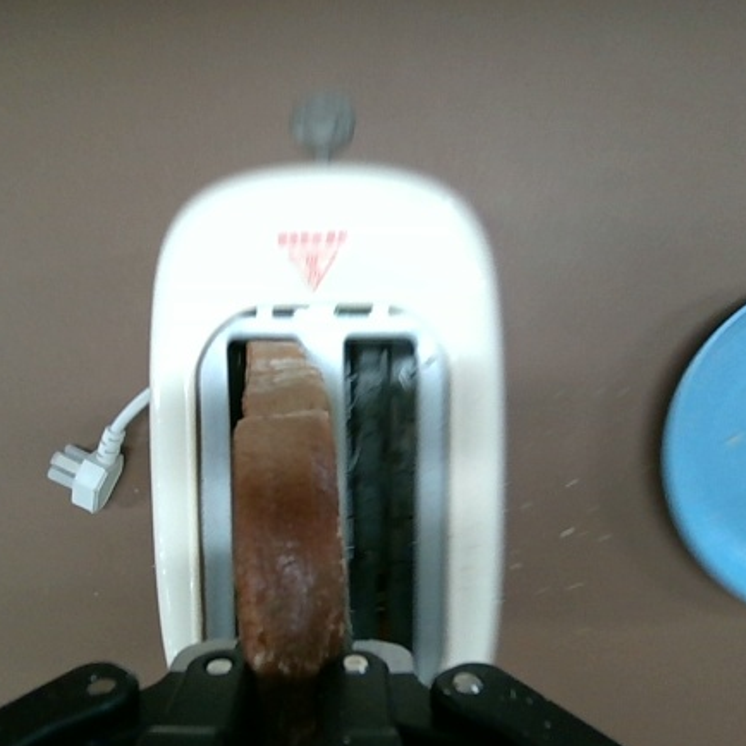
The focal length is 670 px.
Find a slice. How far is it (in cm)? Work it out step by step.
Position in the image: (289, 526)
Opposite edges: (234, 513), (337, 506)
Span in the image = √((337 − 234)² + (513 − 506)²) = 103 px
True span ≈ 1.8 cm
Distance = focal length × true span ÷ span in the image = 670 × 1.8 ÷ 103 = 11.7 cm
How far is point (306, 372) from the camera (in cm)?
14.8
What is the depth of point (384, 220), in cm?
22.8
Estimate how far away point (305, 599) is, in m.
0.114
